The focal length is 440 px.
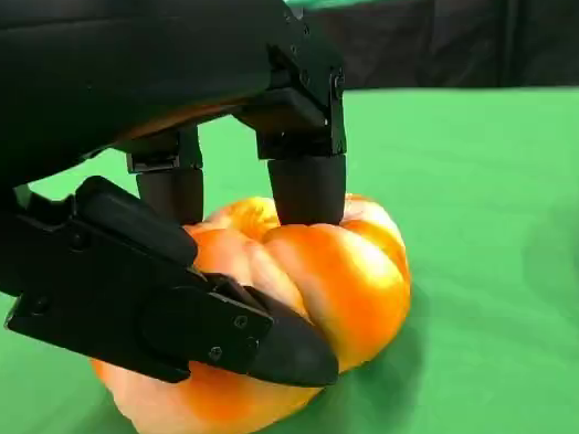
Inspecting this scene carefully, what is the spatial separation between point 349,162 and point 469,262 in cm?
14.5

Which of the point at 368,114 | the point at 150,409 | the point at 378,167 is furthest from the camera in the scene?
the point at 368,114

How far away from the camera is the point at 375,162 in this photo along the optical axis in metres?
0.31

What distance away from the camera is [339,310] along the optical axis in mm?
117

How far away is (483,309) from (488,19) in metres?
0.76

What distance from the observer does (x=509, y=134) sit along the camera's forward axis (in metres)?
0.32

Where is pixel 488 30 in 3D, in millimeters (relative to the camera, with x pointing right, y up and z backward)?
(353, 332, -770)

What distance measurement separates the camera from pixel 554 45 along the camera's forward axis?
743mm

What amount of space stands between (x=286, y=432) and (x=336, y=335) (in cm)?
3.7

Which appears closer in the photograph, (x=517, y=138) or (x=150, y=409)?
(x=150, y=409)

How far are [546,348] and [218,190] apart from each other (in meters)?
0.23

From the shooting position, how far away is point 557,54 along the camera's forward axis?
29.40 inches

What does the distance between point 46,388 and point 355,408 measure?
114 mm

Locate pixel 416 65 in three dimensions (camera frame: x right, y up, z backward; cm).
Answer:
(24.4, 29.4, -84.3)

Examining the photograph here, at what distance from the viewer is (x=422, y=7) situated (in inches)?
31.35

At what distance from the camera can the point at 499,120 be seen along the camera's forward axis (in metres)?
0.35

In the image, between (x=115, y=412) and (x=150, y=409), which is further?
(x=115, y=412)

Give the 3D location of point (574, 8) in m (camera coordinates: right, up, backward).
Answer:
(0.464, 0.343, -0.710)

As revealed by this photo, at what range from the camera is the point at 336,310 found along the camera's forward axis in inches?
4.60

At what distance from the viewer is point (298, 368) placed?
0.332 feet

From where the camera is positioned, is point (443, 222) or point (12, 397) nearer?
point (12, 397)

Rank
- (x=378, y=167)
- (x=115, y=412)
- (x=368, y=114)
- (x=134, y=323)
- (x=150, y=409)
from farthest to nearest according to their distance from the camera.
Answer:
(x=368, y=114) > (x=378, y=167) > (x=115, y=412) > (x=150, y=409) > (x=134, y=323)

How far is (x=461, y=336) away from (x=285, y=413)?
6.9 cm
